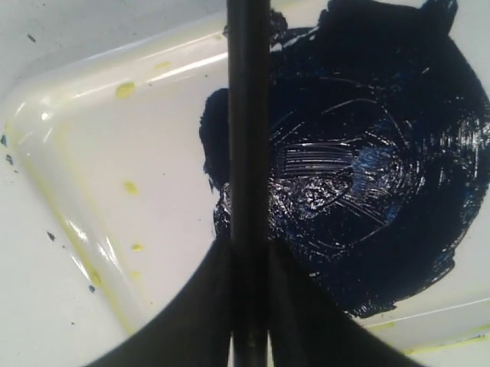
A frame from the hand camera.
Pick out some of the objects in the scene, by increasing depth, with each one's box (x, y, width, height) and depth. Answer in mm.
1. dark blue paint: [200, 0, 290, 317], 167 mm
2. white plastic tray: [0, 0, 490, 352], 169 mm

